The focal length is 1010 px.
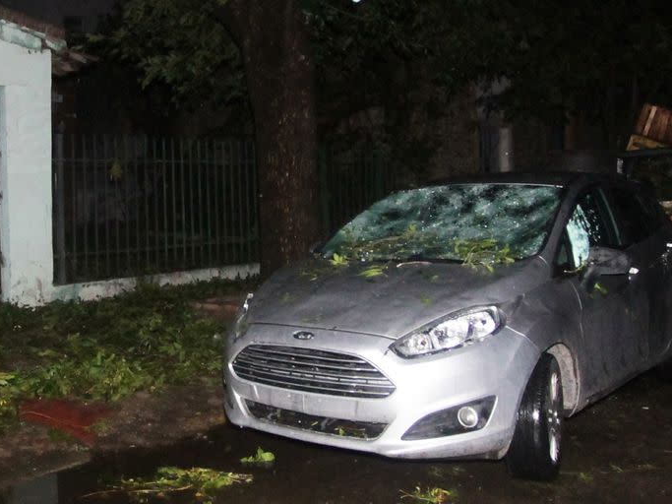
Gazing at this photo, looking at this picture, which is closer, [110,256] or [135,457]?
[135,457]

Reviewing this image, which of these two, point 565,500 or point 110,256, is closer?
point 565,500

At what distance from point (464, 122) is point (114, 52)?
510 centimetres

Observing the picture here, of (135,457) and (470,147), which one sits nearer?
(135,457)

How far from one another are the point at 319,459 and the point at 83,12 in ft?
67.5

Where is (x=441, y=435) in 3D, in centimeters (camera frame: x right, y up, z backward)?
(52, -90, -494)

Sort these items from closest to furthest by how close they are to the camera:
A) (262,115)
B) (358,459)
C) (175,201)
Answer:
(358,459) < (262,115) < (175,201)

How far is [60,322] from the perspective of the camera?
923 cm

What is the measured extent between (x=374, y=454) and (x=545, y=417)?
92cm

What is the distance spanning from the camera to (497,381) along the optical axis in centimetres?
496

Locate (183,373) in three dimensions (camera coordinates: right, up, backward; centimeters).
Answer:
(-115, -91, -758)

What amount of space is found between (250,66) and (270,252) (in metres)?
1.73

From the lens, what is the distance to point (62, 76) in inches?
448

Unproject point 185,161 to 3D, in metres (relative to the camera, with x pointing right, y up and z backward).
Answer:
(-1.71, 1.02, -11.45)

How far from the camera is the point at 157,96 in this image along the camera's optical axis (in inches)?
817

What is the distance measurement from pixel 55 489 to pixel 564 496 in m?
2.70

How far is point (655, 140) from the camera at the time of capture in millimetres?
12791

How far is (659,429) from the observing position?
6.50 metres

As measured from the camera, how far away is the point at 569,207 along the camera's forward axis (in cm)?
615

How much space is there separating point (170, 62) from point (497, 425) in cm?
802

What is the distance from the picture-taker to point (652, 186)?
27.9 feet

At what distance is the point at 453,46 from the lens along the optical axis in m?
13.3

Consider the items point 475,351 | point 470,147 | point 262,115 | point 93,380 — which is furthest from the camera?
point 470,147
